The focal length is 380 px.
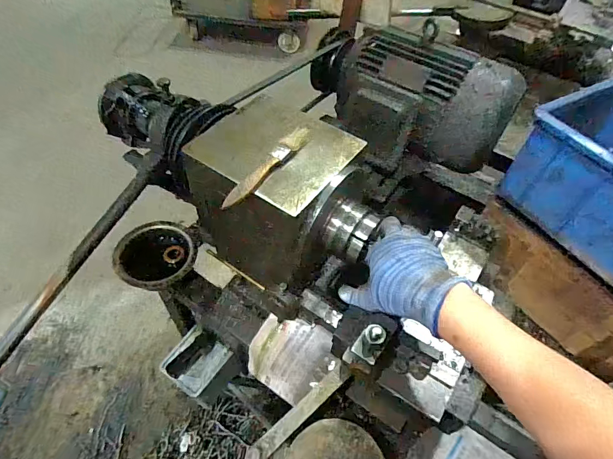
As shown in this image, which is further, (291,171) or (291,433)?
(291,171)

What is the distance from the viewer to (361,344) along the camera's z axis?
37.6 cm

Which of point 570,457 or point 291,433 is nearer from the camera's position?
point 570,457

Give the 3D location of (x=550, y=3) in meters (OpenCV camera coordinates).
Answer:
(1.430, -1.326, 2.222)

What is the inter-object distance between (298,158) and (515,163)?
33.4 centimetres

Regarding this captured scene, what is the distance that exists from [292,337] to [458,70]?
51.9 cm

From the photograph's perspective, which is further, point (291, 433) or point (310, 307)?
point (310, 307)

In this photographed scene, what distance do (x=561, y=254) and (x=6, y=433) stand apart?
1558 millimetres

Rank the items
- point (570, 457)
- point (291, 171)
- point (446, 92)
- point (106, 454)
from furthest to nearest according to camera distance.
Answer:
point (106, 454) > point (446, 92) > point (291, 171) > point (570, 457)

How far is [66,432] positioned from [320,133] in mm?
1268

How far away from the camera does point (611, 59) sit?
985mm

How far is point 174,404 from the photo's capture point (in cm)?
123.4

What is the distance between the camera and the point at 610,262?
0.494 meters

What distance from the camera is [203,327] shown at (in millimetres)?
667

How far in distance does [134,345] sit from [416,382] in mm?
1198

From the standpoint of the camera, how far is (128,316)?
1.361 metres

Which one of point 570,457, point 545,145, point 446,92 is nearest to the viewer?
point 570,457

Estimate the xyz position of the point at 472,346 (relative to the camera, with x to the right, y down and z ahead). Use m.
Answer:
(0.133, 0.094, 0.305)

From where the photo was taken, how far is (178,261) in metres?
0.686

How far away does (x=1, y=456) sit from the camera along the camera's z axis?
1.194m

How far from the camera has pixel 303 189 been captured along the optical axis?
0.422 m

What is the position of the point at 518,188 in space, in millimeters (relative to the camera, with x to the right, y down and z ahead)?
(315, -60, 563)

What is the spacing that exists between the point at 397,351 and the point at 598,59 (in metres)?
1.054
